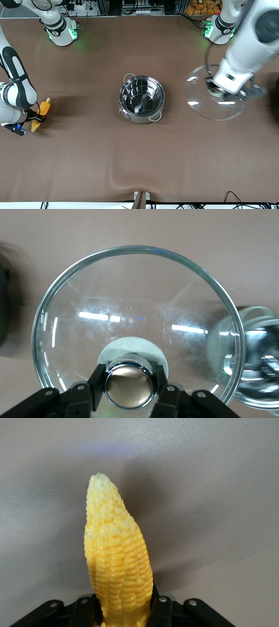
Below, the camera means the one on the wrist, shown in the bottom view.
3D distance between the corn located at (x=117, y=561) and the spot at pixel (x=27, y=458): 9.9 cm.
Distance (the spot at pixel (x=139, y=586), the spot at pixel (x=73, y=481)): 9.0 cm.
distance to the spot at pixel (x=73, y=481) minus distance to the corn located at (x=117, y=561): 2.5 cm.
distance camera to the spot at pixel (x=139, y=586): 11.1 cm.
